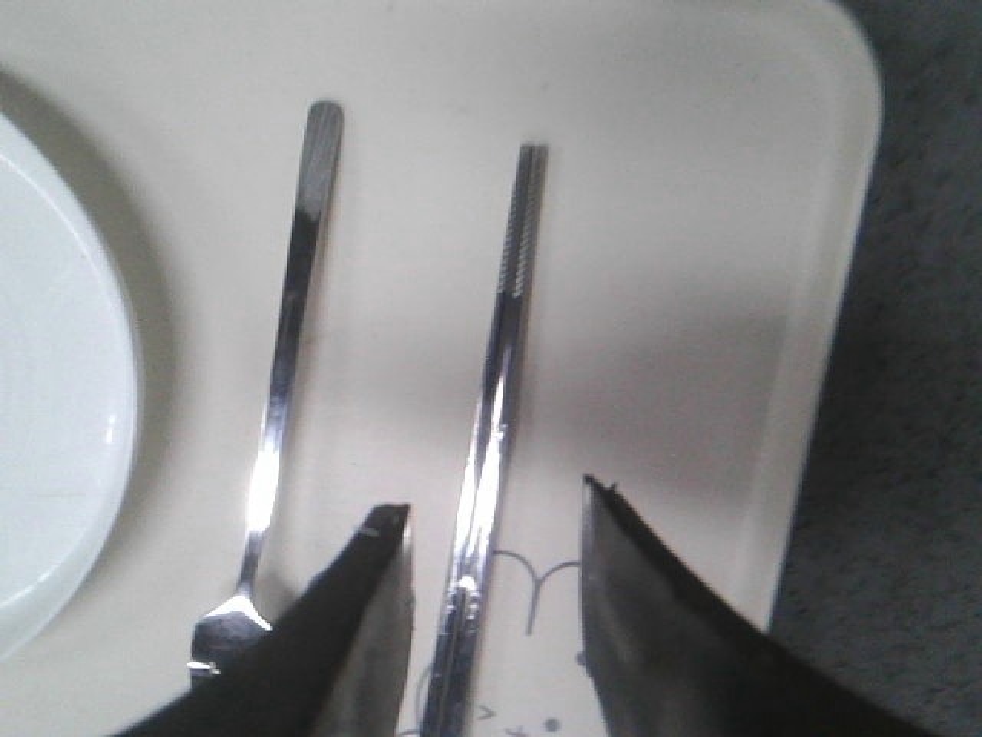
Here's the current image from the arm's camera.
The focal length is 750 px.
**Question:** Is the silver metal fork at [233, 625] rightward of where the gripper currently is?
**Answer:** no

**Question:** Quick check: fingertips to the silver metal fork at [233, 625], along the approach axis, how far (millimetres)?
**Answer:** 73

